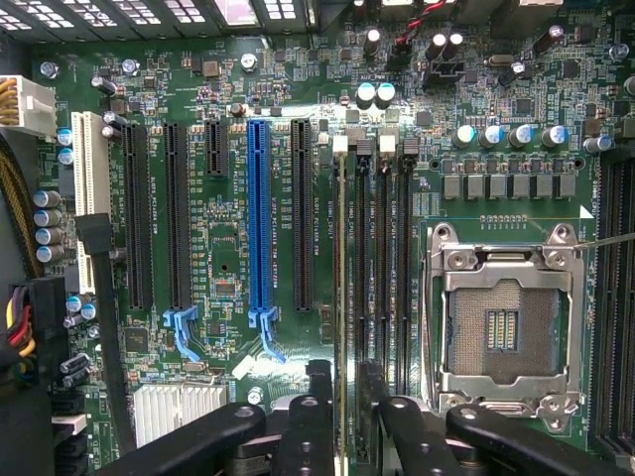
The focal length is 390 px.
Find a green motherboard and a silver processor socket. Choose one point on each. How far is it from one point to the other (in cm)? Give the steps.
Green motherboard: at (229, 258), depth: about 19.4 cm
Silver processor socket: at (500, 332), depth: about 18.6 cm
Gap across the image: about 13.6 cm
Depth gap = 19.4 - 18.6 = 0.8 cm
Distance = sqrt(gap across the image^2 + depth gap^2) = sqrt(13.6^2 + 0.8^2) = 13.6 cm
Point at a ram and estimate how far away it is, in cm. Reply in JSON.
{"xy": [341, 297], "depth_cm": 18.7}
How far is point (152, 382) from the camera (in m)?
0.20
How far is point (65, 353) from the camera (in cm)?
20.0
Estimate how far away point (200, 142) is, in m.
0.19
